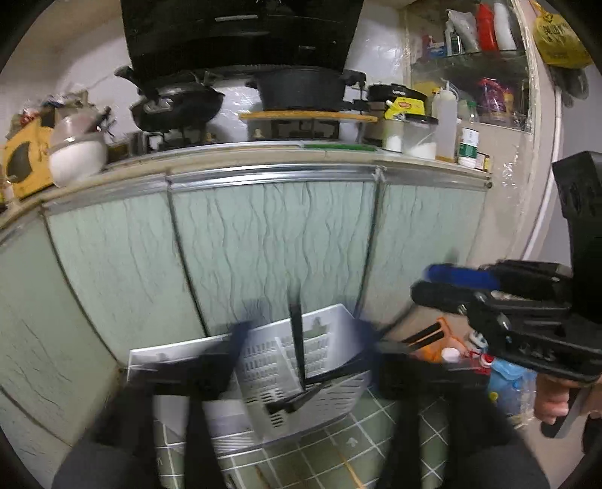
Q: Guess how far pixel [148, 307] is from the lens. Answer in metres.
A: Approximately 0.529 m.
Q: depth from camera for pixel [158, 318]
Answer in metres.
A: Approximately 0.555 m.
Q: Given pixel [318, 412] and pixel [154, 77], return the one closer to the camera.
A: Pixel [318, 412].
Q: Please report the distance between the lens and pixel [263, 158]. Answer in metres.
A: Approximately 0.423 m.
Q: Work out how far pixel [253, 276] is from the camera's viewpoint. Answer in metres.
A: Approximately 0.544 m.
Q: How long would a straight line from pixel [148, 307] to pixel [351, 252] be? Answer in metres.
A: Approximately 0.569 m.
